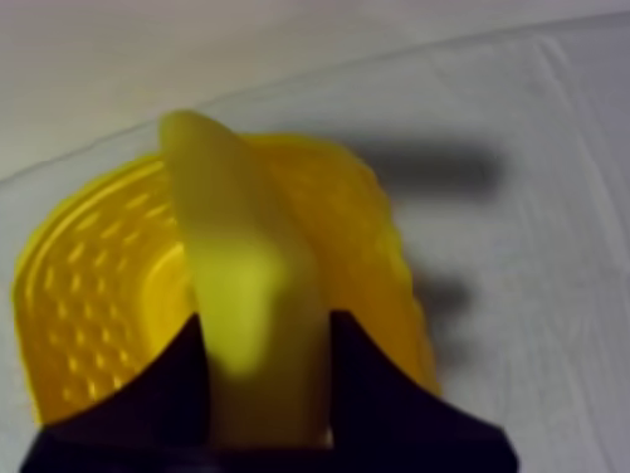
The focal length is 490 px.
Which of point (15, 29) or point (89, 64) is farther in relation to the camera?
point (89, 64)

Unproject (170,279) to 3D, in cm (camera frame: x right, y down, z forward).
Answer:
(-8.3, 2.5, 27.4)

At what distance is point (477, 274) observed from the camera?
298 millimetres

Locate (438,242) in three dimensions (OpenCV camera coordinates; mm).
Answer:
(78, 4, 302)

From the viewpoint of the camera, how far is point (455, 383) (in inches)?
11.31

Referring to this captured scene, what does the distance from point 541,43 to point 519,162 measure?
103 mm

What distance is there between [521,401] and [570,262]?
3.83 inches

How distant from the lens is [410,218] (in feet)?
1.003

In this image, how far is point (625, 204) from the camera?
30.0cm

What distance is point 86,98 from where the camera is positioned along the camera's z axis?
28.9 cm

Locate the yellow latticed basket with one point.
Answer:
[92,303]

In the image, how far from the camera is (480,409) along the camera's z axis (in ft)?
0.930

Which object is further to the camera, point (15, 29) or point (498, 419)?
point (498, 419)

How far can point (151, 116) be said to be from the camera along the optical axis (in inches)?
12.69

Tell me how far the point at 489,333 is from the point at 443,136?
132mm

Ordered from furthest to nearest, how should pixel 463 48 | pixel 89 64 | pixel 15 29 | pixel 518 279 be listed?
pixel 463 48 > pixel 518 279 > pixel 89 64 > pixel 15 29

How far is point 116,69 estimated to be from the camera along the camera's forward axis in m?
0.277

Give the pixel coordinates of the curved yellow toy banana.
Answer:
[243,291]

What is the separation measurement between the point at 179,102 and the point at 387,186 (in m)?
0.153
